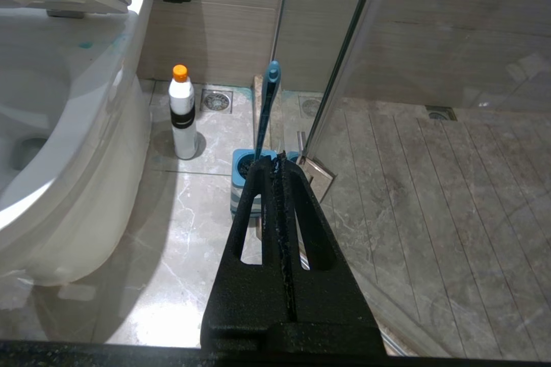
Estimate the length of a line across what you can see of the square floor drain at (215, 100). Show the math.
Actual span: about 9.5 cm
Endpoints: (201, 100), (231, 102)
Span in pixels = sqrt((231 - 201)^2 + (102 - 100)^2) = 30 px
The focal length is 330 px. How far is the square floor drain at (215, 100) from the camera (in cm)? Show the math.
Distance = focal length * actual span / span in pixels = 330 * 9.5 / 30 = 104.5 cm
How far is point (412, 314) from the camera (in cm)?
69.9
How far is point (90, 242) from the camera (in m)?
0.618
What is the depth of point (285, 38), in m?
0.882
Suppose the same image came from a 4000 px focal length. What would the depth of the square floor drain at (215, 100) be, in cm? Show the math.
Distance = focal length * actual span / span in pixels = 4000 * 9.5 / 30 = 1266.7 cm
